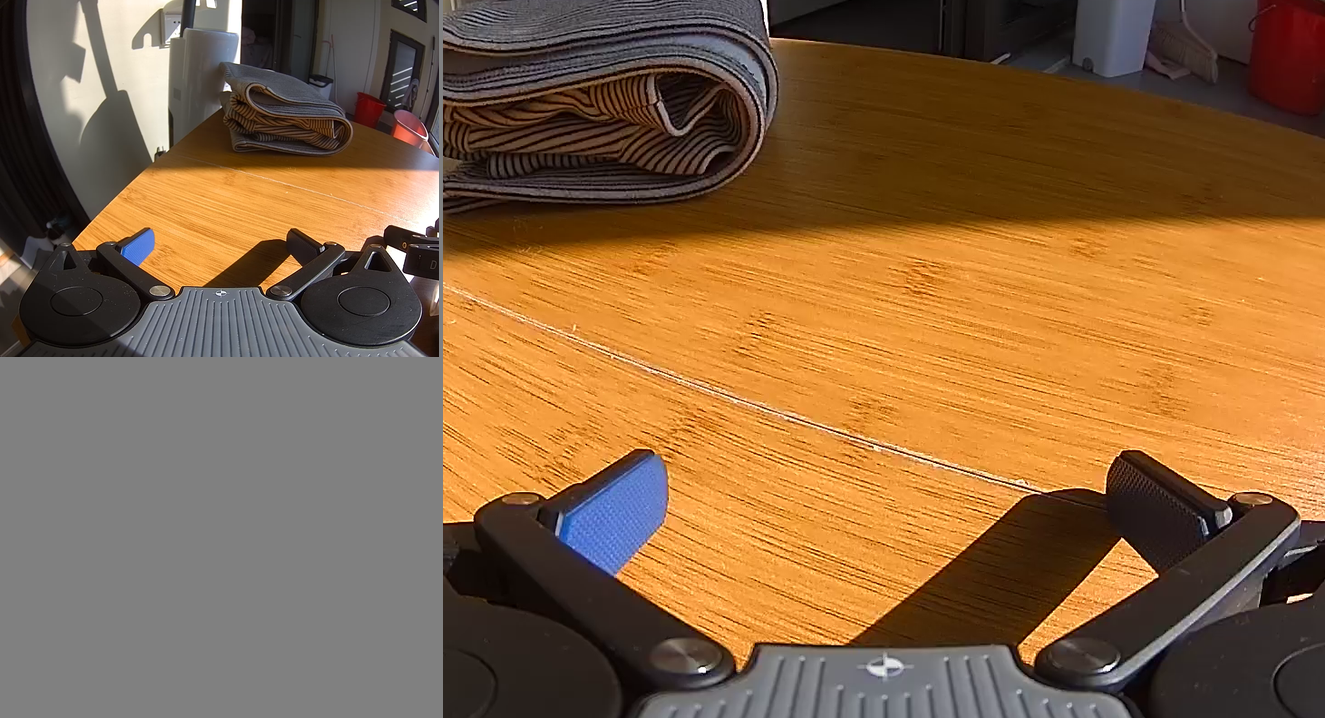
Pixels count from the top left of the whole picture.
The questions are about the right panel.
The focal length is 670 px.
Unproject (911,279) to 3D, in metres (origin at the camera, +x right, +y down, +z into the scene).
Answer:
(0.009, -0.025, 0.213)

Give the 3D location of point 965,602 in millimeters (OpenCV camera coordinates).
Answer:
(17, 52, 137)

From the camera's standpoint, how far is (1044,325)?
0.198 meters

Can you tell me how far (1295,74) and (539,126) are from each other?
6.429 ft

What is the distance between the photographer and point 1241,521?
0.084m

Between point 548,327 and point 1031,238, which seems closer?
point 548,327

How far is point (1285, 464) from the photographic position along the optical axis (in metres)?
0.158

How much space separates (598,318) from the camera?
0.658ft

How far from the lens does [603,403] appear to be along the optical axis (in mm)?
176

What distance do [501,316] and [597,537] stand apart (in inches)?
5.44

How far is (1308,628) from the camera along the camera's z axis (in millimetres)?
57

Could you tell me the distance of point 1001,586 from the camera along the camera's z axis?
0.457 feet

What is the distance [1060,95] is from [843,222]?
0.158 metres

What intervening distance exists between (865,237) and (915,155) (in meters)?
0.059

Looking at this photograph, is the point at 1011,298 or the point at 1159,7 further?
the point at 1159,7

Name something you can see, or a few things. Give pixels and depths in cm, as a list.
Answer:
- folded grey-and-tan striped garment (590, 81): 20.8 cm

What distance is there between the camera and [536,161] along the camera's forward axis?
0.244 metres

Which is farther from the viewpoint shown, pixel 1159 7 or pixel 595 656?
pixel 1159 7
